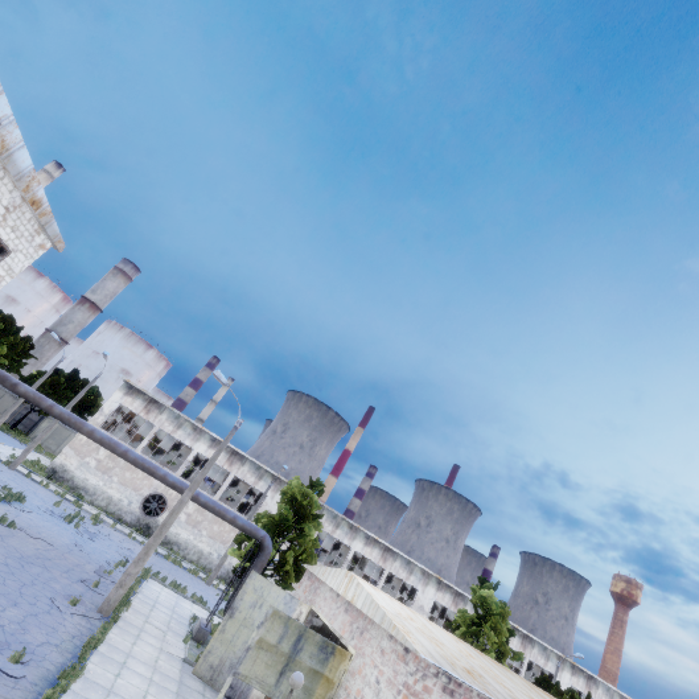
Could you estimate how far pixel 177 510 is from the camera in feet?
60.5

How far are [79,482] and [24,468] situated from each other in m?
4.14

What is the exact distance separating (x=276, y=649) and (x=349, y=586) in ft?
11.0

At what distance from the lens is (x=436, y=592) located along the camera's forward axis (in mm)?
42500

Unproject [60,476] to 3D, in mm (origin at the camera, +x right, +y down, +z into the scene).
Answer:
(-24207, 10718, 36708)

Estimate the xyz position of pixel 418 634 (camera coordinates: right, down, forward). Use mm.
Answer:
(1823, 7465, 10919)

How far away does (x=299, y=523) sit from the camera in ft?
80.1

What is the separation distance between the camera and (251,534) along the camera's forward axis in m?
21.8

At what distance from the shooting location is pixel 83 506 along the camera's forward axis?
34667 mm

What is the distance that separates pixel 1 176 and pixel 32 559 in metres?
15.1

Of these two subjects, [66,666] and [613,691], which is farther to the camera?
[613,691]

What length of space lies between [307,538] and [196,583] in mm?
12610

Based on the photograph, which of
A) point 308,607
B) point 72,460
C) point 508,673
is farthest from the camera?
point 72,460

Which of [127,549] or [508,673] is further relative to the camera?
[127,549]

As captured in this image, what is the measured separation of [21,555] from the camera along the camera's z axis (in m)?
17.8

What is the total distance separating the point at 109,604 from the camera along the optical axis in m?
16.8

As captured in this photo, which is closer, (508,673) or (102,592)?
(508,673)

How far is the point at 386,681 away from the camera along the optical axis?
9.79 m

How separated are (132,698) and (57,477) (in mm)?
30312

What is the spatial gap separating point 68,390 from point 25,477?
83.1 feet

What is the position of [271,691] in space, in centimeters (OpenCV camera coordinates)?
(-202, 902, 1118)

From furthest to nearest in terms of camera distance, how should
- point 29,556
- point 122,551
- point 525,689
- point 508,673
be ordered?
point 122,551 → point 29,556 → point 508,673 → point 525,689

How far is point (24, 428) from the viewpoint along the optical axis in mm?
56644
